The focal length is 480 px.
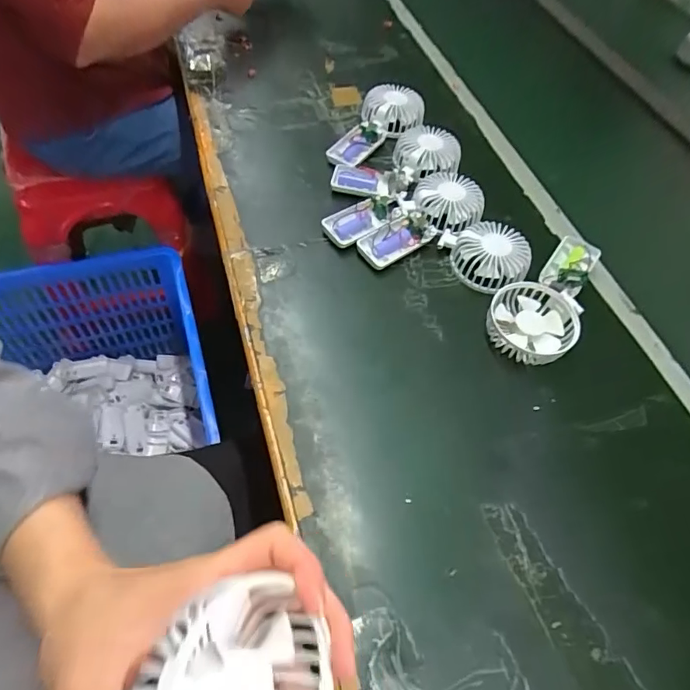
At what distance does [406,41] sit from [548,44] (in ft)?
1.342

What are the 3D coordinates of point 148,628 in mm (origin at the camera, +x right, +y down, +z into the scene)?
(-87, 126, 214)

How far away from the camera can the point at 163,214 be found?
0.984m

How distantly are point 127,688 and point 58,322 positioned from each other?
95.8cm

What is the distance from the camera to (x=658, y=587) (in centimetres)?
39.4

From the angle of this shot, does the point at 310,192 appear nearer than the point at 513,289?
No

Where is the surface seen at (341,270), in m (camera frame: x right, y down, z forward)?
(-0.004, -0.086, 0.551)

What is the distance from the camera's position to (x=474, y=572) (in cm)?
38.8

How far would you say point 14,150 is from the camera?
0.830 meters

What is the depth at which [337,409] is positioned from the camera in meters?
0.452

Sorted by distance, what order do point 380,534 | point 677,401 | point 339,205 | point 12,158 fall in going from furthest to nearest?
point 12,158 → point 339,205 → point 677,401 → point 380,534

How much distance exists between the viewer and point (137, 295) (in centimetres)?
101.6

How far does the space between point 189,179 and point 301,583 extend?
2.722 feet

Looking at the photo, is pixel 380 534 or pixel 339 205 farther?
pixel 339 205

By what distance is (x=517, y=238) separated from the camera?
0.544m

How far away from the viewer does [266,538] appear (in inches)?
9.16

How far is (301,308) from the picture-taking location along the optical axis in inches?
20.43

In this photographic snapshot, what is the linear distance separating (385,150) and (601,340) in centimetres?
37.8

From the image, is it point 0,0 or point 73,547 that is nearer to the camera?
point 73,547

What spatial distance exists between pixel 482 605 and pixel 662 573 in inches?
6.17

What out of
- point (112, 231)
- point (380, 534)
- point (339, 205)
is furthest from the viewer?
point (112, 231)

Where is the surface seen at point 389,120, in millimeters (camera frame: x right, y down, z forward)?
(61, -307, 661)

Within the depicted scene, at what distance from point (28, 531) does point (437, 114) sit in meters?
0.666
